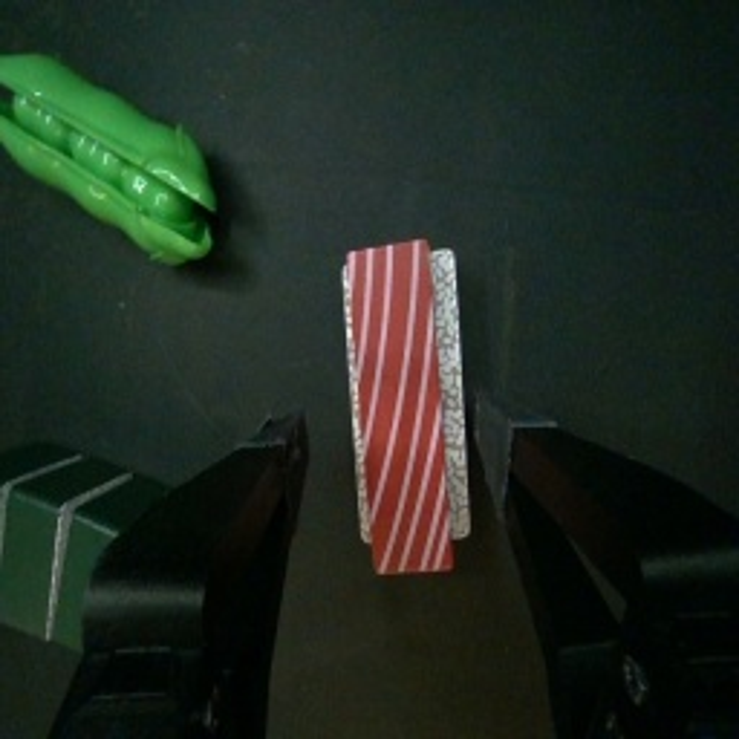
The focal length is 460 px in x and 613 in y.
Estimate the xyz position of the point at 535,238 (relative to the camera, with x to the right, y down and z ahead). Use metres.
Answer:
(0.053, -0.031, 0.147)

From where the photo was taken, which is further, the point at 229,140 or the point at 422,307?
the point at 229,140

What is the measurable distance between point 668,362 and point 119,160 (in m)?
0.182

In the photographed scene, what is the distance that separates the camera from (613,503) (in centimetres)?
8.1

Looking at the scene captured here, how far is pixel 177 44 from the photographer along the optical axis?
0.544 ft

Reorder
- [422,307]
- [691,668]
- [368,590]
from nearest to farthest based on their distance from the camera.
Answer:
[691,668], [422,307], [368,590]

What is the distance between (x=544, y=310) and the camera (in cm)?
14.7

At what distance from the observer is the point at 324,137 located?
0.158 metres

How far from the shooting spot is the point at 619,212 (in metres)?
0.142

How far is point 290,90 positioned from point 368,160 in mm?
34

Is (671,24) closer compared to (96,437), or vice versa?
(671,24)

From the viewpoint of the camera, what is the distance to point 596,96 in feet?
0.466

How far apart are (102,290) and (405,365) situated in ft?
0.413

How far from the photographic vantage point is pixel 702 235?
0.454 ft

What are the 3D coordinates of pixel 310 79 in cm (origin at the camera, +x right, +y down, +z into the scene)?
(-2.2, -7.6, 15.8)

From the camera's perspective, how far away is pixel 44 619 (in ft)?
0.462

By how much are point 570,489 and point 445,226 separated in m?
0.083

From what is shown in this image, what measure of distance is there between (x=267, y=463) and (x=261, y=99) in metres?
0.106

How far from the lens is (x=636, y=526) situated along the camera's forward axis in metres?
0.075

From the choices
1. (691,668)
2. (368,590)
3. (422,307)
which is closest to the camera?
(691,668)

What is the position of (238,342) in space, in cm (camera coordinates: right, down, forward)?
(-4.9, -0.7, 16.6)

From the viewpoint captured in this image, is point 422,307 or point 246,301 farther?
point 246,301

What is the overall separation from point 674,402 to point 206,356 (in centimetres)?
16.0
